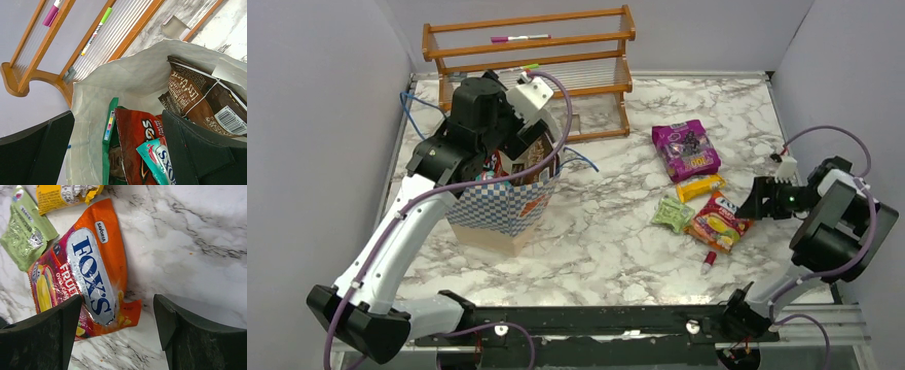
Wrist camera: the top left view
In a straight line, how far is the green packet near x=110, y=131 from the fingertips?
That's about 13.4 cm.

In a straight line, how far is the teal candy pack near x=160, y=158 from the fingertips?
That's about 18.3 cm.

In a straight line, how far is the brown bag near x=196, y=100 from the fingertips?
That's about 17.3 cm.

